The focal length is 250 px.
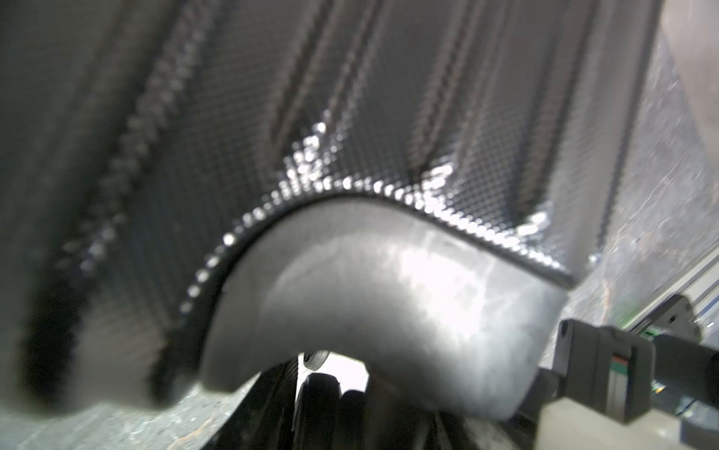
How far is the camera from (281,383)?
7.4cm

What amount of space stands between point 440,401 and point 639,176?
496mm

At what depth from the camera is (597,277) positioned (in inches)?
13.35

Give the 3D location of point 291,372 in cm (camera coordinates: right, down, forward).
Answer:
(-2.1, 4.6, 8.0)

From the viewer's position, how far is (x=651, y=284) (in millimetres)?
361

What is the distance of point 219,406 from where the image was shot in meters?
0.230

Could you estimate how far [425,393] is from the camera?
6.0cm

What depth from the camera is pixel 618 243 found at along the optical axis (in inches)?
13.72

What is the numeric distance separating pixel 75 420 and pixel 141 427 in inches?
1.93

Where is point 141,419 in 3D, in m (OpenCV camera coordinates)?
(-0.188, 0.164, 0.217)

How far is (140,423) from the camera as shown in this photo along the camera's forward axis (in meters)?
0.217

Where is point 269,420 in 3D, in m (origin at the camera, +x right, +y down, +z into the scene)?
(-0.024, 0.050, 0.066)

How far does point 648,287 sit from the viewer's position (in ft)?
1.180

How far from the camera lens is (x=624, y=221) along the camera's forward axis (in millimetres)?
352

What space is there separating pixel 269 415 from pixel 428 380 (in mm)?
43
